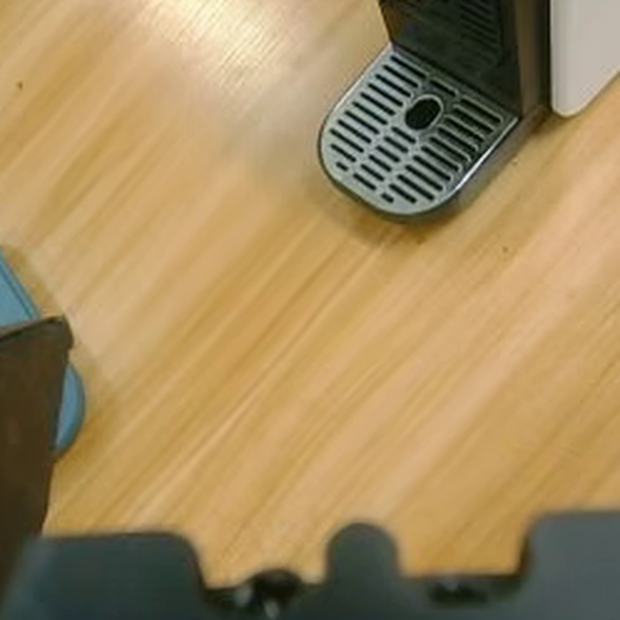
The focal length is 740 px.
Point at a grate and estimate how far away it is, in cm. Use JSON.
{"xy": [404, 143], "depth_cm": 35.7}
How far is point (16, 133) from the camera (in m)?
0.457
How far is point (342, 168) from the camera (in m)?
0.365
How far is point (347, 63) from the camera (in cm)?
41.0
